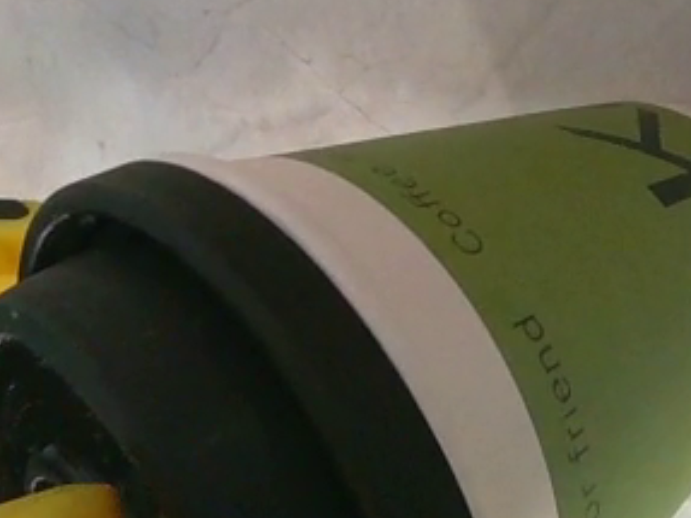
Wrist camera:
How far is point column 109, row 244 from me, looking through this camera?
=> Around 11.4 cm
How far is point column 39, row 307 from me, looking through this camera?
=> Around 10.5 cm
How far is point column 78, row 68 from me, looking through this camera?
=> Around 37.1 cm
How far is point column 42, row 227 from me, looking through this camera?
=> Around 12.2 cm
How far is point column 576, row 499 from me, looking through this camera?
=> Around 10.9 cm
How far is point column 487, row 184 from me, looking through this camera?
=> Around 12.4 cm
